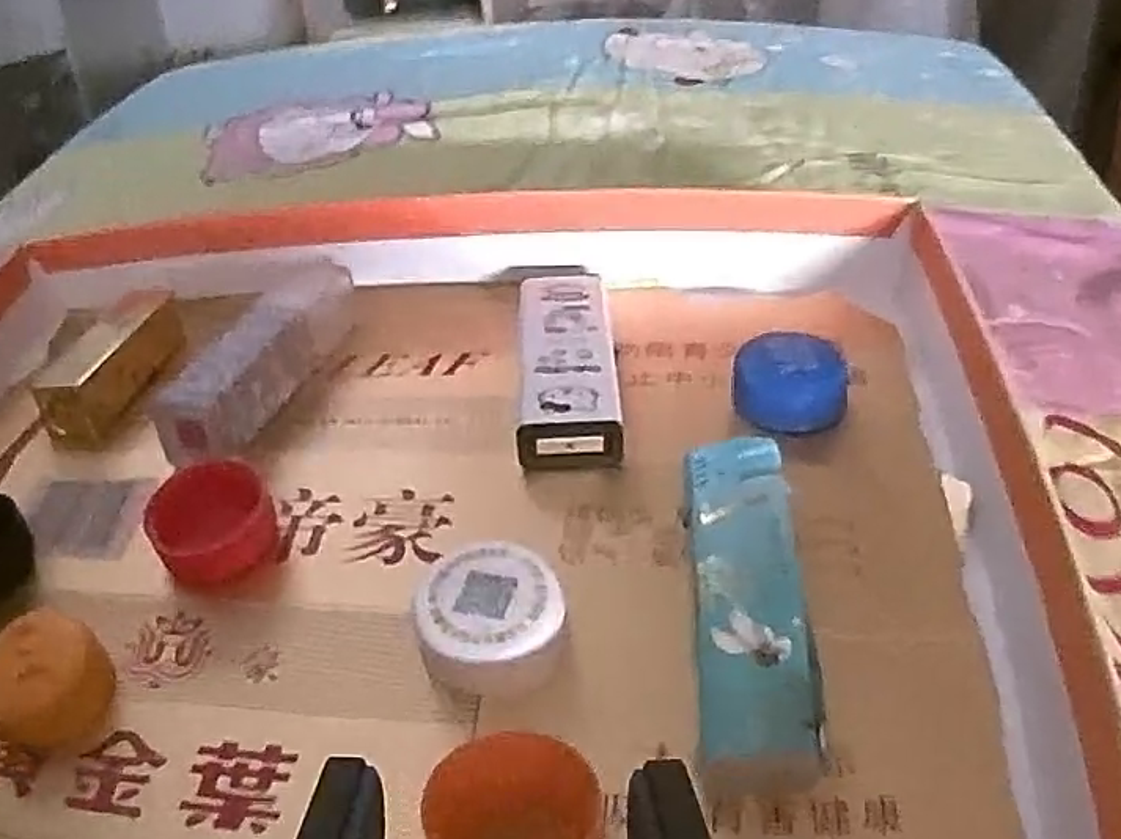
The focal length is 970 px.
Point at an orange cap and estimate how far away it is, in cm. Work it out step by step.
Pixel: (508, 803)
Opposite edges: (423, 820), (599, 820)
Apparent size = 599 - 423 = 176 px
Physical size ≈ 2.9 cm
Distance = focal length × physical size / apparent size = 970 × 2.9 / 176 = 16.0 cm
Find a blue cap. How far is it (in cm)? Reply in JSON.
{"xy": [786, 377], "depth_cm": 22.9}
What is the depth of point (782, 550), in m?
0.19
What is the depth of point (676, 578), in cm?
20.4
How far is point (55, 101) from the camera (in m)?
1.70
